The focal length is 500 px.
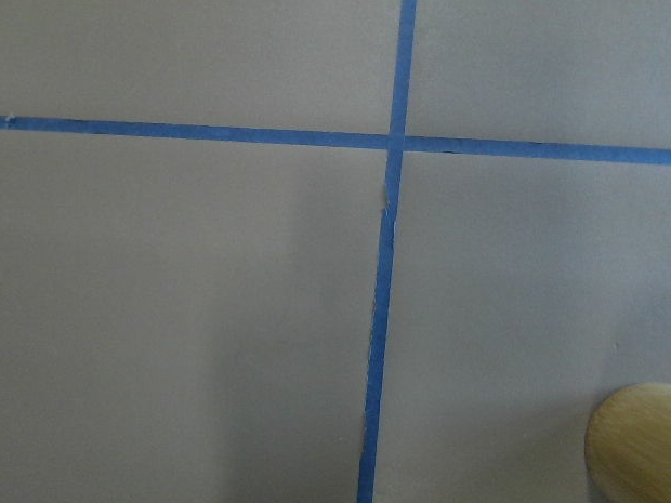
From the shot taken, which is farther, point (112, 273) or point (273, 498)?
point (112, 273)

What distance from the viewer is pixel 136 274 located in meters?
0.349

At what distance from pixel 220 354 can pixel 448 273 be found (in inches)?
6.35

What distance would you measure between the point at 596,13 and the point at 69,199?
15.06 inches

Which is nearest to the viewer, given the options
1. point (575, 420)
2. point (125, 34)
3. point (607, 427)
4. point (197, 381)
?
point (607, 427)

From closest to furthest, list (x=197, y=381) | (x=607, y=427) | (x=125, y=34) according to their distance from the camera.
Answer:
(x=607, y=427)
(x=197, y=381)
(x=125, y=34)

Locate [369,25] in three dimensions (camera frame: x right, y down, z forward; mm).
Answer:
(23, -156, 344)

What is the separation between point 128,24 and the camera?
36.6 centimetres

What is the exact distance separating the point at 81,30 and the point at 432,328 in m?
0.333

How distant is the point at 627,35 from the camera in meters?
0.323

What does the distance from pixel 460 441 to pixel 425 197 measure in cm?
15.7

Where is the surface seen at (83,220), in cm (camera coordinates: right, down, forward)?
(-18.0, -2.2, 35.7)

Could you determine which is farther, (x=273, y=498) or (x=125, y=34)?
(x=125, y=34)

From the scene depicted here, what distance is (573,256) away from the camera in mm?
316

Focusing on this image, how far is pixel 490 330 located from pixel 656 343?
3.90 inches

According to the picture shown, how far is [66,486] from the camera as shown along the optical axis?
1.124 feet

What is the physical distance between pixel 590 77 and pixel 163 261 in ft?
1.015

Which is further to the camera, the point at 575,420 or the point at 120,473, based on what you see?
the point at 120,473

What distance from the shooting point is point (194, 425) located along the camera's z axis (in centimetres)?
33.6

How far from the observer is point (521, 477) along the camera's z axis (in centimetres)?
30.9

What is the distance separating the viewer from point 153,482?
33.6 cm

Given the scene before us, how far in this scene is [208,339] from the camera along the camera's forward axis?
33.9cm

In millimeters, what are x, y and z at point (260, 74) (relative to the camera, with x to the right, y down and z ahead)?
(-53, -124, 351)
